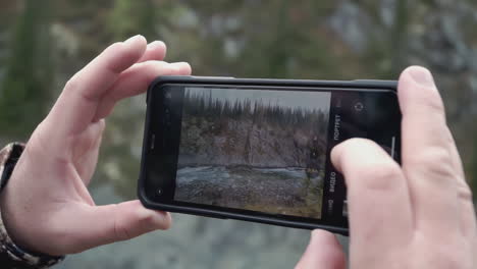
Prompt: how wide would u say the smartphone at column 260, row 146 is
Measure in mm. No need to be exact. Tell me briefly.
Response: 84 mm wide.

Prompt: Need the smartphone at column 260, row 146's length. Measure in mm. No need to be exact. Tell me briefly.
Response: I'd put the smartphone at column 260, row 146 at 149 mm.

